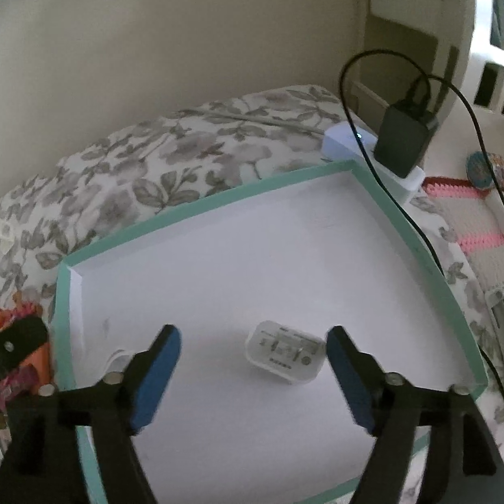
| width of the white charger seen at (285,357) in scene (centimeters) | 3 |
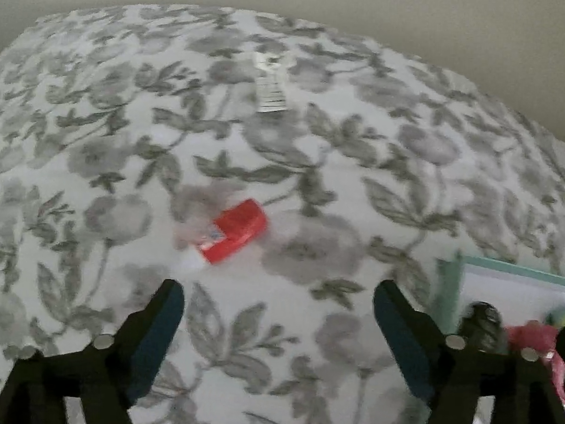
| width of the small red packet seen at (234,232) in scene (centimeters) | 3 |
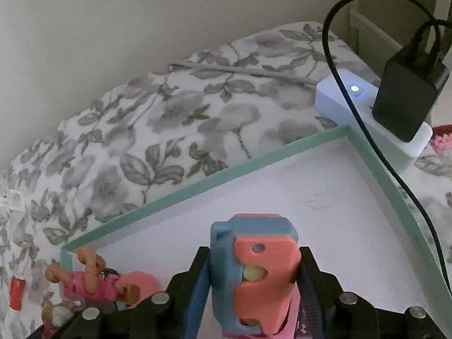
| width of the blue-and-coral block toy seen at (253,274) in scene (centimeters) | 4 |
